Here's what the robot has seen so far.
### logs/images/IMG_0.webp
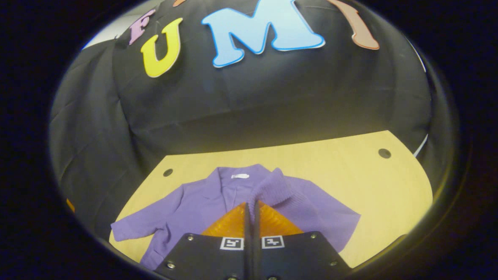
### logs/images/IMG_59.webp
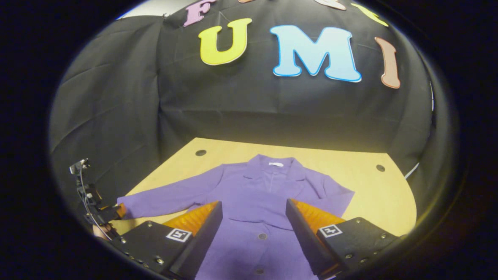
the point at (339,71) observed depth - 0.372m
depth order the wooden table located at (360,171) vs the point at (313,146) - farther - The point at (313,146)
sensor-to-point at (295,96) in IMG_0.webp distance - 0.385m
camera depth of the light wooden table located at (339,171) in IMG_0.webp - 0.317m
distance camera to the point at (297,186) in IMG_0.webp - 0.303m
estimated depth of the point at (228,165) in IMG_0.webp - 0.483m
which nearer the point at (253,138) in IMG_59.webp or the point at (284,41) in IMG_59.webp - The point at (284,41) in IMG_59.webp
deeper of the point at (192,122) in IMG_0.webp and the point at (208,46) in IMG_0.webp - The point at (192,122) in IMG_0.webp
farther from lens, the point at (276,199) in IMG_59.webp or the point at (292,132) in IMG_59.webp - The point at (292,132) in IMG_59.webp
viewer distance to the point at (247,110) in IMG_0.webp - 0.448m
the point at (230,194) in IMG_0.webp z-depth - 0.346m
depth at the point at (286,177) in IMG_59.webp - 0.427m
